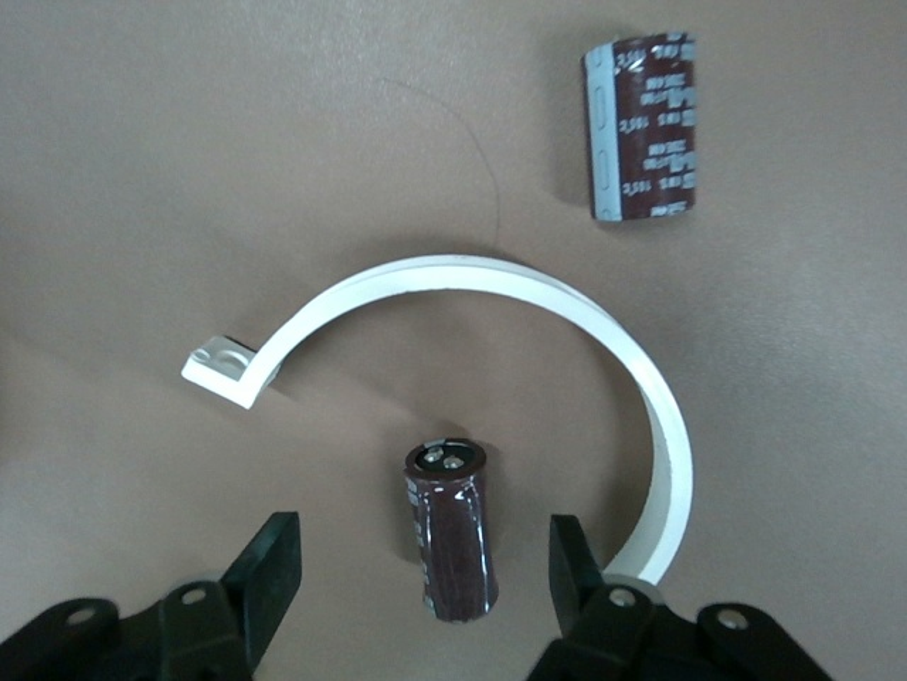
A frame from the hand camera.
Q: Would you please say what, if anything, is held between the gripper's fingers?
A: Nothing is gripped between the fingers.
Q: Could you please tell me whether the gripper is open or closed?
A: It is open.
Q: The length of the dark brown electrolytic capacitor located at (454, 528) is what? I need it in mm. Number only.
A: 66
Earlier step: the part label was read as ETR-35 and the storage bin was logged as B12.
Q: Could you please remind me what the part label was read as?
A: The part label was read as ETR-35.
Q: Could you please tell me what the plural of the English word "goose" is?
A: Geese.
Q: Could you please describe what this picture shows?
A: A curved white strip with a small tab at one end and two dark brown cylindrical capacitors lie on a plain brownish surface, with black gripper fingers at the bottom of the view.
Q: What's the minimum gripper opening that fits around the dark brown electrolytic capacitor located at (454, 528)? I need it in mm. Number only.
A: 25
